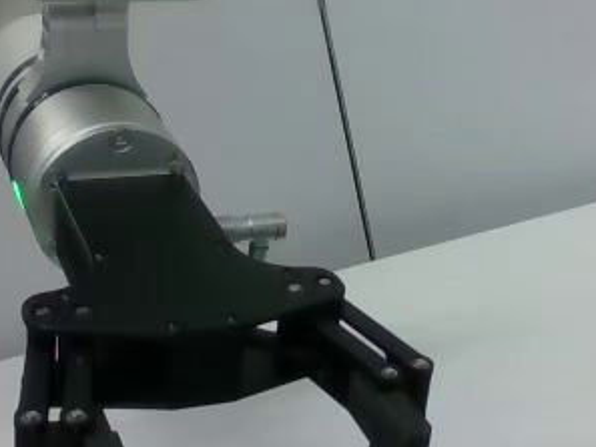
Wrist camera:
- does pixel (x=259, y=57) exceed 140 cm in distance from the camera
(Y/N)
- N
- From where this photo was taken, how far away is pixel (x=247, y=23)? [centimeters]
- 82.5 cm
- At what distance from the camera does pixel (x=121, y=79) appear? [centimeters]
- 49.1 cm
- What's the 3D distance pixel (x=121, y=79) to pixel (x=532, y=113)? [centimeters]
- 44.9 cm
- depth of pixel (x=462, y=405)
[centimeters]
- 57.6 cm
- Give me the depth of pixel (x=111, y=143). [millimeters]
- 456 mm
